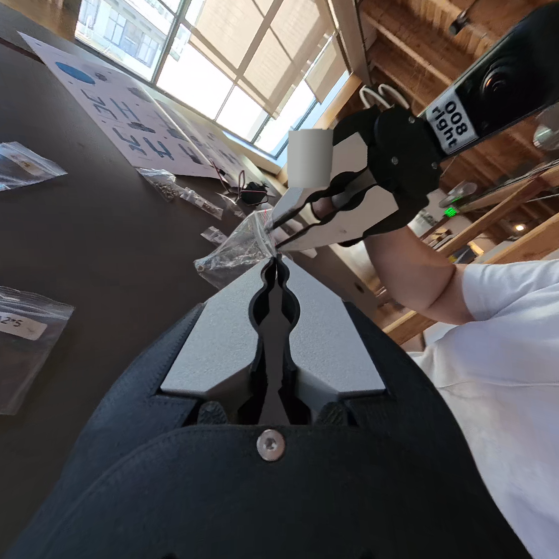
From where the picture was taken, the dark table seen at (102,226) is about 8.0 in away.
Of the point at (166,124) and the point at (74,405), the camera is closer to the point at (74,405).
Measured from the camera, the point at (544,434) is 6.9 in away.
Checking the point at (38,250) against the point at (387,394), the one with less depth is the point at (387,394).
